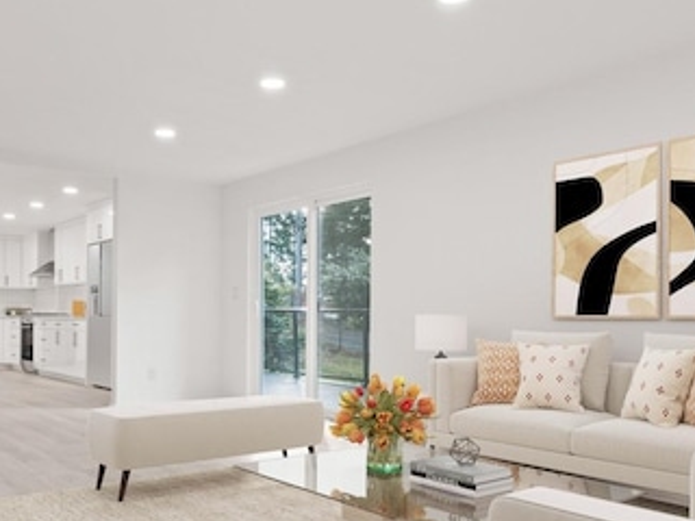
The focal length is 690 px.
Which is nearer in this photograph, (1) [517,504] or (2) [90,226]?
(1) [517,504]

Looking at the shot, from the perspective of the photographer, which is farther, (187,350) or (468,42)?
(187,350)

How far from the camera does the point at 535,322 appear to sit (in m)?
4.60

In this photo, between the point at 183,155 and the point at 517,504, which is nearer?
the point at 517,504

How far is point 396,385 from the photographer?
8.98ft

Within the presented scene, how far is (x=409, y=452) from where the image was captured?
3.51 meters

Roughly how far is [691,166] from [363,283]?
288 centimetres

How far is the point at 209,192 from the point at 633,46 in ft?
16.1

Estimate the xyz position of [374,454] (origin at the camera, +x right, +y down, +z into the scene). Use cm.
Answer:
(11, 81, 283)

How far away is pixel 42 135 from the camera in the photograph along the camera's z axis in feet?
18.3

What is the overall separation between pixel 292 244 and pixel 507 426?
370 cm

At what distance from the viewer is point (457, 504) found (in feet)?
8.17

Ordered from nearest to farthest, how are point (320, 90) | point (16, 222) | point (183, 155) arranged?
1. point (320, 90)
2. point (183, 155)
3. point (16, 222)

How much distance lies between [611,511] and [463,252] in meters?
4.01

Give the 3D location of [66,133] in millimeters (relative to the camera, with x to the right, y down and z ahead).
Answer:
(-2260, -1008, 5536)

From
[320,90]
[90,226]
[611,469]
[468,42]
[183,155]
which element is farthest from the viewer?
[90,226]

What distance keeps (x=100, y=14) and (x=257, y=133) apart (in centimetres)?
233

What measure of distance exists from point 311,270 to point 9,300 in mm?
8185

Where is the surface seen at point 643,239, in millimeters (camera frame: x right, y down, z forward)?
(1702, -107, 4121)

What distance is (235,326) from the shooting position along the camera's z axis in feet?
24.6

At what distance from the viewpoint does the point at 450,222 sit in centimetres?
521

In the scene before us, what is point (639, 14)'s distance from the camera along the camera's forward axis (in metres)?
3.56

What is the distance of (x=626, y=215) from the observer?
4188 mm
